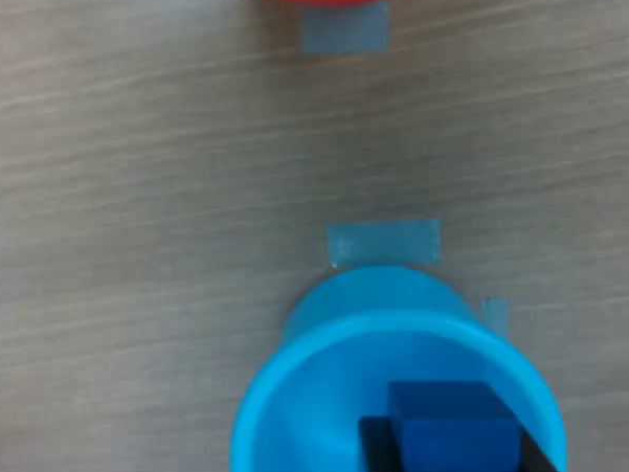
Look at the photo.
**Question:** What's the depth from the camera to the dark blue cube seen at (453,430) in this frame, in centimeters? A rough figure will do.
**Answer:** About 13 cm.

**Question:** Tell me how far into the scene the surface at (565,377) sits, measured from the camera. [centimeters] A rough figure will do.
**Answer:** Its depth is about 26 cm.

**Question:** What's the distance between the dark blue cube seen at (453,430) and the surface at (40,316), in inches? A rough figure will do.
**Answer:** Best guess: 8 in.

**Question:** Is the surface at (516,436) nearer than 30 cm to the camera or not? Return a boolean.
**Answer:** True

